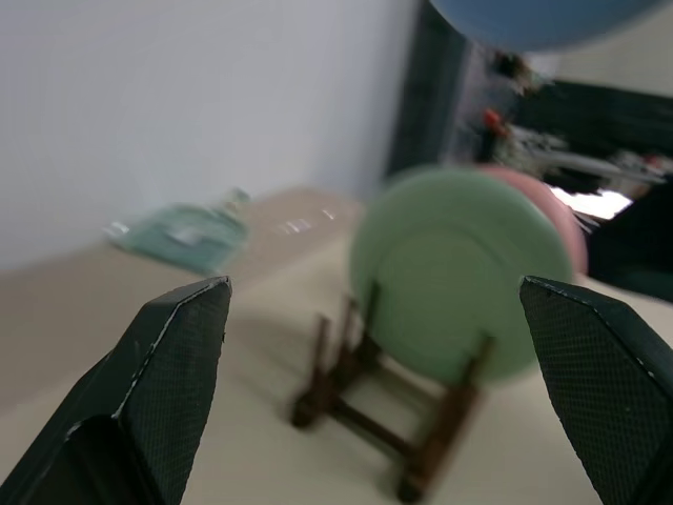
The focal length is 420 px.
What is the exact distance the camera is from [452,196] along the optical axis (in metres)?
0.295

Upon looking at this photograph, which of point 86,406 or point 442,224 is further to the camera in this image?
point 442,224

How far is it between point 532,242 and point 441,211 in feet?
0.214

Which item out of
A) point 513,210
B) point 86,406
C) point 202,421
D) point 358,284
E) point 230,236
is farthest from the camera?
point 230,236

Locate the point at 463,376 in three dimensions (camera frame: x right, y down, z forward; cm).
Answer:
(10.1, 9.7, 32.6)

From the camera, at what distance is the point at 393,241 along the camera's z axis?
330 millimetres

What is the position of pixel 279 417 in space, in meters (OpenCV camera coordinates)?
(-0.044, 0.128, 0.323)

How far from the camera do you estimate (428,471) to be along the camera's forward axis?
27.6cm

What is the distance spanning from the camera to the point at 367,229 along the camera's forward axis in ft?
1.140

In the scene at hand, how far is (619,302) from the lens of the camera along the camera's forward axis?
76 millimetres

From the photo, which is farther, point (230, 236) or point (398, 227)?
point (230, 236)

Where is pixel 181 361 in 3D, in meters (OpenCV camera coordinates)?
(-0.028, 0.019, 0.074)

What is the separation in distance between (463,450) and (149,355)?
1.051 ft

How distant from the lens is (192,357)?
0.258ft

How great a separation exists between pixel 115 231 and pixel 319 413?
399 mm

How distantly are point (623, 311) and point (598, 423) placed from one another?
20 mm

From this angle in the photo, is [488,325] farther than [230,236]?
No

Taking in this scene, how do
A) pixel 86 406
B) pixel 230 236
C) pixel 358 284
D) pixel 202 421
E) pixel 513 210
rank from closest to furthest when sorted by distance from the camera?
1. pixel 86 406
2. pixel 202 421
3. pixel 513 210
4. pixel 358 284
5. pixel 230 236

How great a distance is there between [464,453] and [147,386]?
0.319m

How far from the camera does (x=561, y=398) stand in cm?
8.3

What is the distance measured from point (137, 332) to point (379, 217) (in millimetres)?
281

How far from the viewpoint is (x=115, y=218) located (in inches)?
21.72

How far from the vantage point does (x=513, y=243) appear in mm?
282
